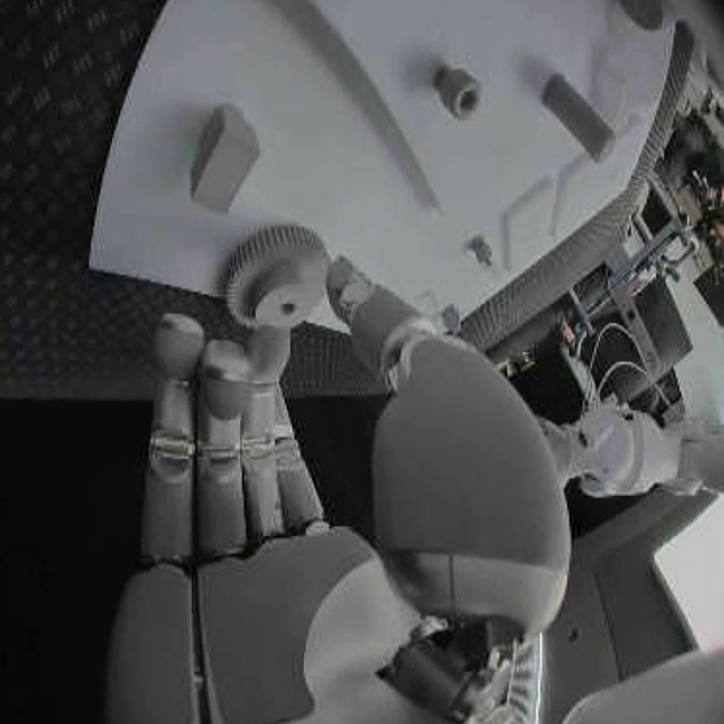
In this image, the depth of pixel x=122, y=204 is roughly 6.6 centimetres.
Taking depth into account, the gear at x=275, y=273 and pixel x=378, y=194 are 6.3 centimetres apart.
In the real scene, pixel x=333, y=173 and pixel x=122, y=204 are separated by 9.0 centimetres, point to point.
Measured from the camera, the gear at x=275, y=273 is 11.9 centimetres away.
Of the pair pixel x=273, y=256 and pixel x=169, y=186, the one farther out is pixel x=273, y=256.
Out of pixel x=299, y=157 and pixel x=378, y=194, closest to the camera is pixel x=299, y=157.
